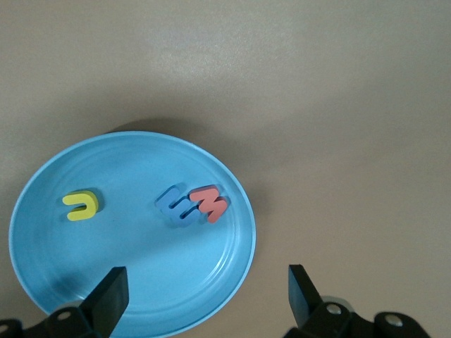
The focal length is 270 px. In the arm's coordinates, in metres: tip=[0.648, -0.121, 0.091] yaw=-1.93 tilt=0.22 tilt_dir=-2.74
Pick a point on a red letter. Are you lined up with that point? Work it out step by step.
Red letter: at (210, 203)
Where the gripper would land: (199, 211)
Gap right in the picture ≈ 0.010 m
Gap up in the picture ≈ 0.008 m
Picture right, in the arm's axes = (cos(yaw), sin(yaw)) = (cos(-1.93), sin(-1.93)) = (-0.352, -0.936)
Picture up, in the arm's axes = (-sin(yaw), cos(yaw)) = (0.936, -0.352)
Move = gap right × picture right + gap up × picture up = 0.010 × (-0.352, -0.936) + 0.008 × (0.936, -0.352) = (0.004, -0.012) m
New position = tip + move = (0.648, -0.121) + (0.004, -0.012) = (0.652, -0.133) m
Length of the move = √(0.004² + (-0.012)²) = 0.013 m
Lined up (within 0.02 m)? 0.013 < 0.02, so yes
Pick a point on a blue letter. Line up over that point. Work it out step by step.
Blue letter: at (176, 204)
Where the gripper would land: (199, 211)
Gap right in the picture ≈ -0.020 m
Gap up in the picture ≈ 0.007 m
Picture right, in the arm's axes = (cos(yaw), sin(yaw)) = (cos(-1.93), sin(-1.93)) = (-0.352, -0.936)
Picture up, in the arm's axes = (-sin(yaw), cos(yaw)) = (0.936, -0.352)
Move = gap right × picture right + gap up × picture up = -0.020 × (-0.352, -0.936) + 0.007 × (0.936, -0.352) = (0.014, 0.016) m
New position = tip + move = (0.648, -0.121) + (0.014, 0.016) = (0.662, -0.105) m
Length of the move = √(0.014² + 0.016²) = 0.021 m
Lined up before the move (within 0.02 m)? 0.021 ≥ 0.02, so no
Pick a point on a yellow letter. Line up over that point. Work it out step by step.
Yellow letter: at (82, 204)
Where the gripper would land: (199, 211)
Gap right in the picture ≈ -0.099 m
Gap up in the picture ≈ 0.012 m
Picture right, in the arm's axes = (cos(yaw), sin(yaw)) = (cos(-1.93), sin(-1.93)) = (-0.352, -0.936)
Picture up, in the arm's axes = (-sin(yaw), cos(yaw)) = (0.936, -0.352)
Move = gap right × picture right + gap up × picture up = -0.099 × (-0.352, -0.936) + 0.012 × (0.936, -0.352) = (0.046, 0.088) m
New position = tip + move = (0.648, -0.121) + (0.046, 0.088) = (0.694, -0.033) m
Length of the move = √(0.046² + 0.088²) = 0.099 m
Lined up before the move (within 0.02 m)? 0.099 ≥ 0.02, so no
